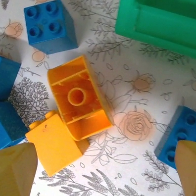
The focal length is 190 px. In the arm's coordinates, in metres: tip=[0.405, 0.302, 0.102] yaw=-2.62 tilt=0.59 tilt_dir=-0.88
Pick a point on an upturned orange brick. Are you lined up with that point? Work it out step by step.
Upturned orange brick: pixel (78, 100)
Where the gripper would land: (115, 130)
Offset right in the picture: about -0.025 m
Offset up in the picture: about 0.026 m
Picture right, in the arm's axes = (cos(yaw), sin(yaw)) = (cos(-2.62), sin(-2.62)) = (-0.867, -0.498)
Picture up, in the arm's axes = (-sin(yaw), cos(yaw)) = (0.498, -0.867)
Move = offset right * picture right + offset up * picture up = -0.025 * (-0.867, -0.498) + 0.026 * (0.498, -0.867) = (0.035, -0.010) m
Target = tip + move = (0.405, 0.302) + (0.035, -0.010) = (0.440, 0.292) m
Distance to move = sqrt(0.035^2 + (-0.010)^2) = 0.036 m
Lined up (within 0.02 m)? 0.036 >= 0.02, so no
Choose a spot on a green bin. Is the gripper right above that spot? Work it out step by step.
Green bin: pixel (181, 18)
Where the gripper would land: (115, 130)
Offset right in the picture: about 0.051 m
Offset up in the picture: about 0.081 m
Picture right, in the arm's axes = (cos(yaw), sin(yaw)) = (cos(-2.62), sin(-2.62)) = (-0.867, -0.498)
Picture up, in the arm's axes = (-sin(yaw), cos(yaw)) = (0.498, -0.867)
Move = offset right * picture right + offset up * picture up = 0.051 * (-0.867, -0.498) + 0.081 * (0.498, -0.867) = (-0.004, -0.096) m
Target = tip + move = (0.405, 0.302) + (-0.004, -0.096) = (0.401, 0.206) m
Distance to move = sqrt((-0.004)^2 + (-0.096)^2) = 0.096 m
Lined up (within 0.02 m)? 0.096 >= 0.02, so no
